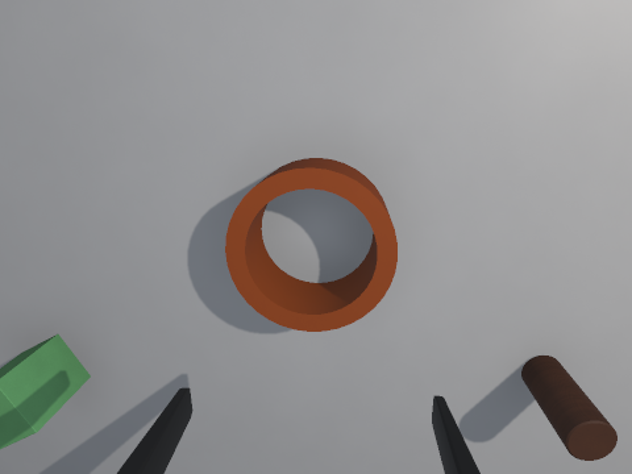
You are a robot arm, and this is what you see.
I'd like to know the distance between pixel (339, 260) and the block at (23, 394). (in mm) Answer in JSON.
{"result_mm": 227}
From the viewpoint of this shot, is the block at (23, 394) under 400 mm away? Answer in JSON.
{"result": true}
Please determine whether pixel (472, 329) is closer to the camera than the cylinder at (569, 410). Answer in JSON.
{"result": false}
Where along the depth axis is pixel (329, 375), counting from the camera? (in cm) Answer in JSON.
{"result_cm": 31.9}
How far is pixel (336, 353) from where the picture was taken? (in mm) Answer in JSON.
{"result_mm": 313}
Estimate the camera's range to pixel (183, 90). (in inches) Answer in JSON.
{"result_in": 10.5}
